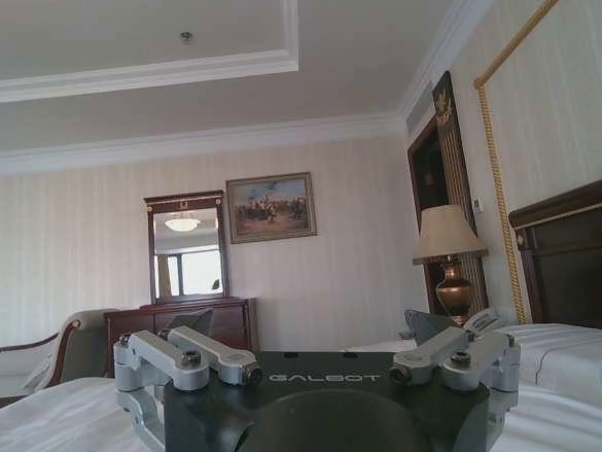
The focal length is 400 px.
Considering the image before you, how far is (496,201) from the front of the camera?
213.1 cm

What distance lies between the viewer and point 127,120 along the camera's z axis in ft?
10.83

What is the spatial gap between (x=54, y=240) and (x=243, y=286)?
1761mm

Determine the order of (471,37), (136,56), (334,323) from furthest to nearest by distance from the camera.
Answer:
1. (334,323)
2. (136,56)
3. (471,37)

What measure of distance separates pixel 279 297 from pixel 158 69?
2.02 meters

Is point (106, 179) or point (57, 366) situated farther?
point (106, 179)

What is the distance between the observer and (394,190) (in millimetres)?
3621

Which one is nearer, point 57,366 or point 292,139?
point 57,366

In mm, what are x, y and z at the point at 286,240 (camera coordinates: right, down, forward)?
(-126, 128, 3562)

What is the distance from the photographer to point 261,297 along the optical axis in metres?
3.49

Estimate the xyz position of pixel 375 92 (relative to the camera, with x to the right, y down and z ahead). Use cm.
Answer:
(60.2, -108.6, 328.0)

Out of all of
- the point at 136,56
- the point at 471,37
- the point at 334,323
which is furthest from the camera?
the point at 334,323

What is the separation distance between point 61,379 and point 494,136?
3.14m

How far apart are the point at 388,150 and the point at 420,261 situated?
5.254 ft

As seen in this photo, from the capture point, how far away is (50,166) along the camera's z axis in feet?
12.00

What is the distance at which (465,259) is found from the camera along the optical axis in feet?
8.37

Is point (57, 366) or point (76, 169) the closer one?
point (57, 366)

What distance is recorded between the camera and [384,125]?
12.173 feet

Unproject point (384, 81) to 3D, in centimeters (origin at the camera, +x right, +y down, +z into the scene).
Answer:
(64.8, -112.1, 314.1)

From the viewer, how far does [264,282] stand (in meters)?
3.51

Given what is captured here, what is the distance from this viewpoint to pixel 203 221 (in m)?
3.56

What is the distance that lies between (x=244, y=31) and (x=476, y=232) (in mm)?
1887

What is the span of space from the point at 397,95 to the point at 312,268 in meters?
1.63
